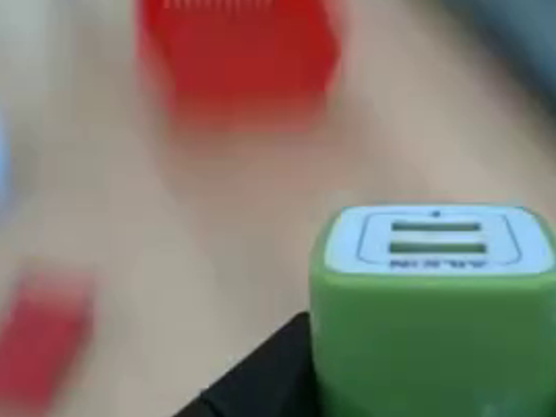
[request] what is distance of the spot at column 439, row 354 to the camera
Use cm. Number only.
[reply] 7.8
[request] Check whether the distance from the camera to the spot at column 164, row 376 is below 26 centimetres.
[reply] Nope
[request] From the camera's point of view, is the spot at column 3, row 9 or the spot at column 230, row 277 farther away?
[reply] spot at column 3, row 9
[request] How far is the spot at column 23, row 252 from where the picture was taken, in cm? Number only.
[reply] 38.4
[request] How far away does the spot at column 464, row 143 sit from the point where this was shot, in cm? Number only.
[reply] 44.5
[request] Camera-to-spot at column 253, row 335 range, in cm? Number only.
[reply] 35.5
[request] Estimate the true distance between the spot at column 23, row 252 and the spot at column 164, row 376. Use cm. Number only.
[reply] 10.9
